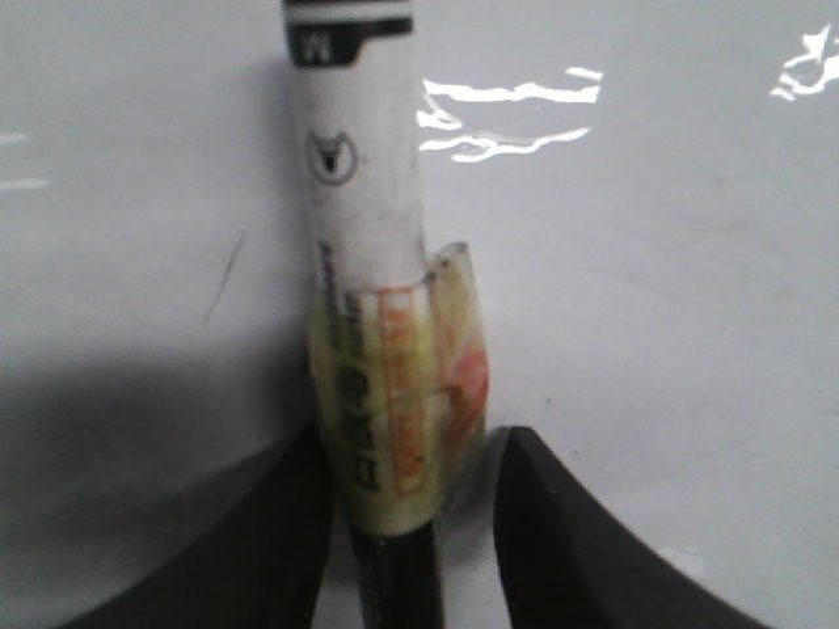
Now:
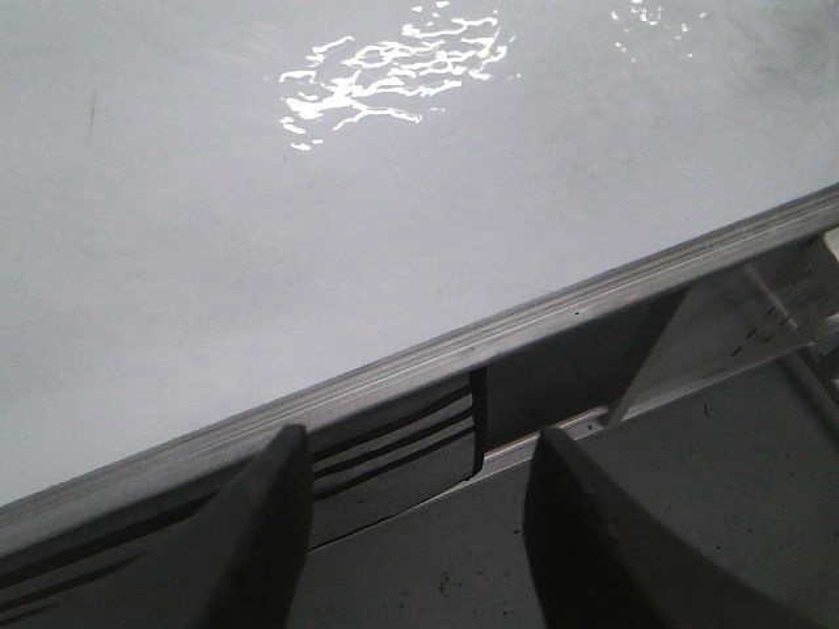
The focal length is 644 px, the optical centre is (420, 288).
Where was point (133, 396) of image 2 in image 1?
out of view
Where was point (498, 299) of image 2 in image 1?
out of view
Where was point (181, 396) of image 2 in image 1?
out of view
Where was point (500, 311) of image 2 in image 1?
out of view
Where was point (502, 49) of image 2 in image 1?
out of view
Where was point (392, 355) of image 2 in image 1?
out of view
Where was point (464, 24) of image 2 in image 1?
out of view
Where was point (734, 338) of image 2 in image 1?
out of view
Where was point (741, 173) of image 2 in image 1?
out of view
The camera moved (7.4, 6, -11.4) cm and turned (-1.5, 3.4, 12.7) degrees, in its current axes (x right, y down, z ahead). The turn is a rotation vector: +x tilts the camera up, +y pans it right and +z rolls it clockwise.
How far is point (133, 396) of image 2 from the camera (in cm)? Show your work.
Match in image 1: out of view, so can't triangulate
Depth ≈ 25.7 cm
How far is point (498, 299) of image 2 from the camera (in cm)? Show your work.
Match in image 1: out of view, so can't triangulate
Depth ≈ 28.5 cm
